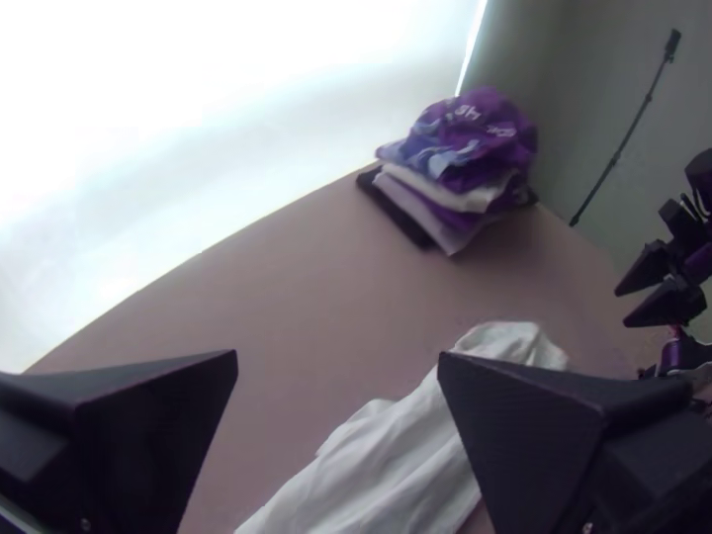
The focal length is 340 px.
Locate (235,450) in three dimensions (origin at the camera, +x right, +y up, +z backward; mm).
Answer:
(-125, -194, -307)

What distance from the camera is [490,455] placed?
7.4 cm

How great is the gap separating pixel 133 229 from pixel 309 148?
1.224ft

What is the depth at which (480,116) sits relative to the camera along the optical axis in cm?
52.2

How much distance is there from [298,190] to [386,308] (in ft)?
1.23

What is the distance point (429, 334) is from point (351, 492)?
22.8 cm

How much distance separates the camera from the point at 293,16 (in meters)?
0.43

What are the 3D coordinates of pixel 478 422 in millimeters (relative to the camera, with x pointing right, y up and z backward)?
(34, -42, -83)

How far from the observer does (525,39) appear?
1044 mm

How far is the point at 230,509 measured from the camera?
26.4 cm

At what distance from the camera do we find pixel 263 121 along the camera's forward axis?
0.53m

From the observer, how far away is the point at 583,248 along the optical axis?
1.992ft

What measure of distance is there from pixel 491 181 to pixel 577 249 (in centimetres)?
28.8

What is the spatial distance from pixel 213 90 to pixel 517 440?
0.53m

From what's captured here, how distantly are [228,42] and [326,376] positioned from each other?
47.0 centimetres

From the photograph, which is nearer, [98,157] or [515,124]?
[98,157]

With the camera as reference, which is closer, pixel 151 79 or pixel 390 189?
pixel 151 79

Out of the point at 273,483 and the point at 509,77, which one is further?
the point at 509,77

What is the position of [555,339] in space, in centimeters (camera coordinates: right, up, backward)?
(31.0, -11.0, -45.5)

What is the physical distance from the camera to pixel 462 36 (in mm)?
771

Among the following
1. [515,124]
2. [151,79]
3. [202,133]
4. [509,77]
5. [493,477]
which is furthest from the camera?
[509,77]

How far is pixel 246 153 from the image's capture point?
1.795ft

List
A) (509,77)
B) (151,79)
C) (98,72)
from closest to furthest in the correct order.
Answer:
(98,72) → (151,79) → (509,77)
